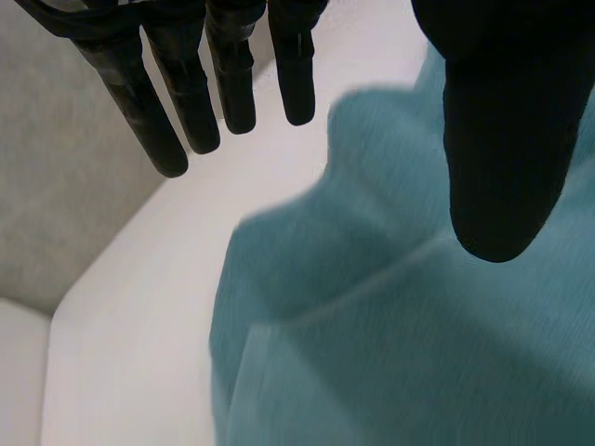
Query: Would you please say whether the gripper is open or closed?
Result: It is open.
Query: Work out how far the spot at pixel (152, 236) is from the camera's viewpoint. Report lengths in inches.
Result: 20.8 inches
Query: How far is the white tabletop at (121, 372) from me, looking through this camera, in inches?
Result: 14.8 inches
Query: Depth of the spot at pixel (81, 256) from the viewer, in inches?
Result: 23.5 inches
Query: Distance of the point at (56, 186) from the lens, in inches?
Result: 21.5 inches
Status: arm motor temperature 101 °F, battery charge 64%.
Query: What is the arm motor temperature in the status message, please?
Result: 101 °F
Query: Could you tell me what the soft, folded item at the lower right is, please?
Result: It is a piece of teal cloth, possibly a towel.
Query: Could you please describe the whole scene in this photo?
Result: A piece of teal fabric lies on a plain white surface, with a grey area beyond the surface's edge. Black gripper fingers reach in from the top of the view. The picture is slightly blurry.
